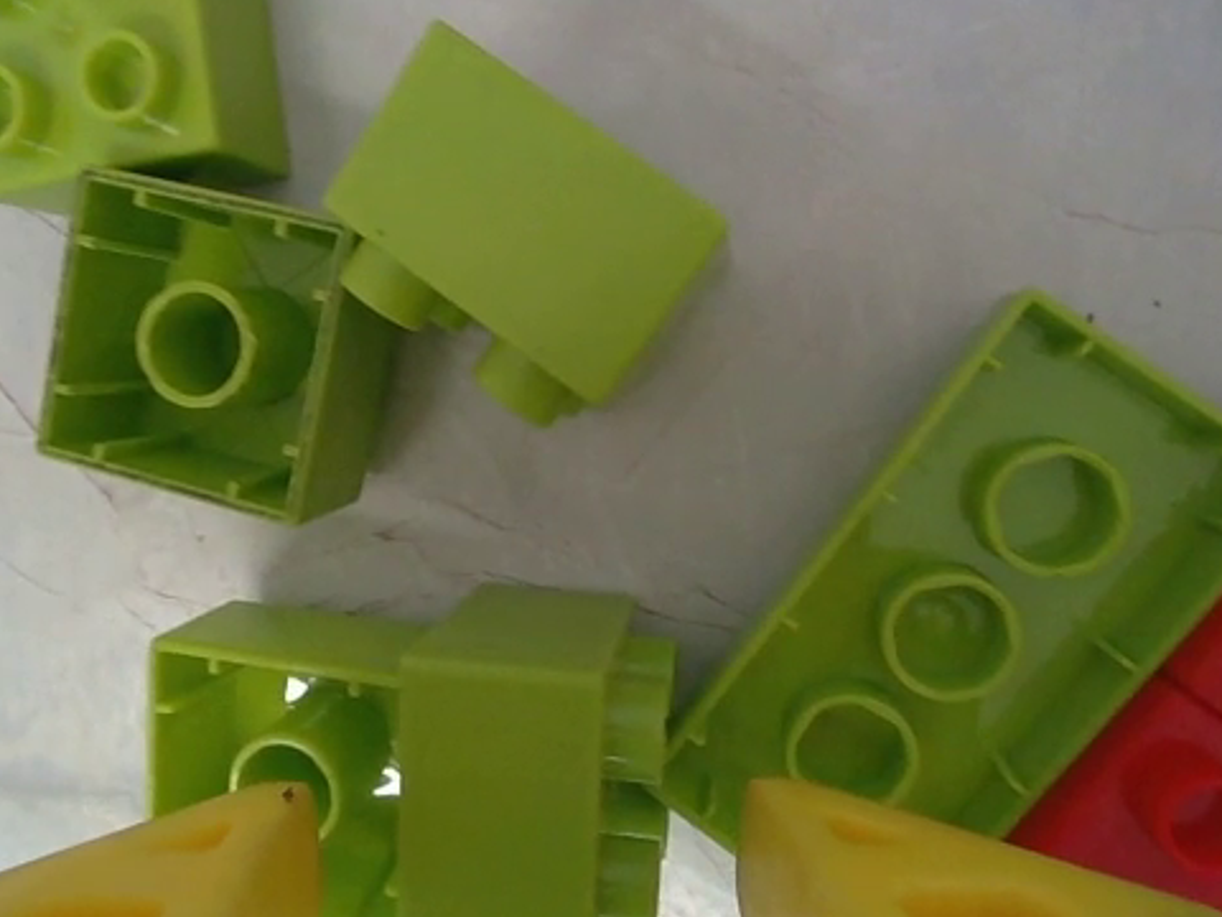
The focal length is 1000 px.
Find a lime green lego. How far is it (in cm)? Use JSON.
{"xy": [502, 212], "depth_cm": 8.7}
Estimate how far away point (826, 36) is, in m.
0.108
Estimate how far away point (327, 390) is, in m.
0.101
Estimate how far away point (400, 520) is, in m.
0.125
